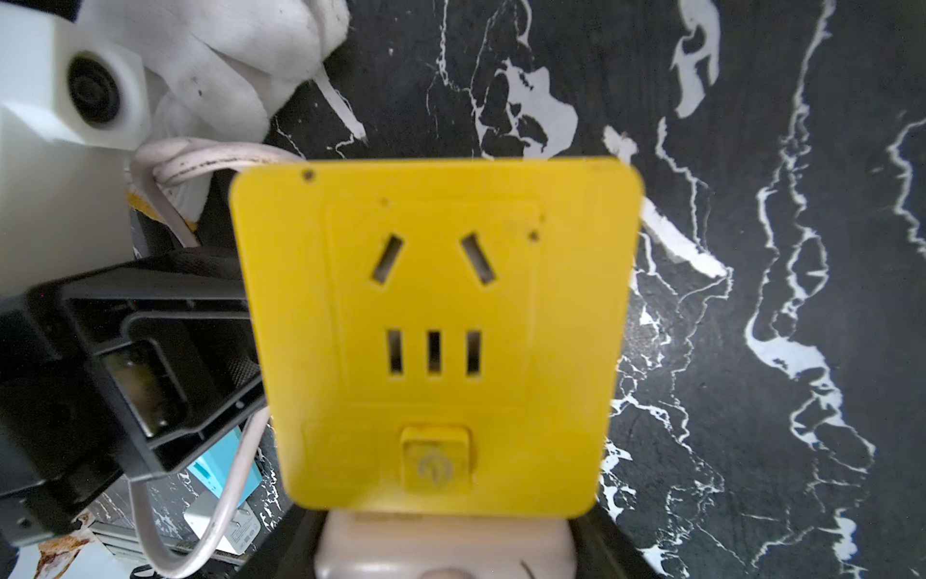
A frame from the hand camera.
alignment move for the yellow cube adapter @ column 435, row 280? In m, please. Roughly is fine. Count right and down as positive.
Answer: [0.00, -0.07]
